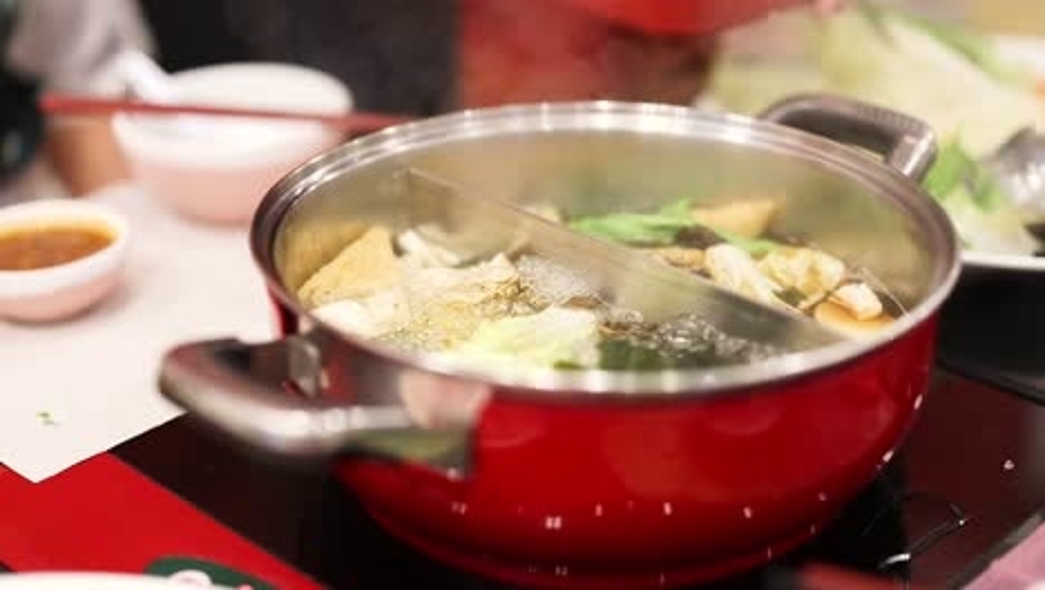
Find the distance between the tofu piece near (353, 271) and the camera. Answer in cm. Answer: 78.9 cm.
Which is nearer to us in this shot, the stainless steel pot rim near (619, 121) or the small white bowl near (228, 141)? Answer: The stainless steel pot rim.
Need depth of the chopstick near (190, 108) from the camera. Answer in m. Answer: 0.935 m.
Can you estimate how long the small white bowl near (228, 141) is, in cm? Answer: 11.4 cm.
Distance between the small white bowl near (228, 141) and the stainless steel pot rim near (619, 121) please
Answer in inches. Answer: 9.8 in.
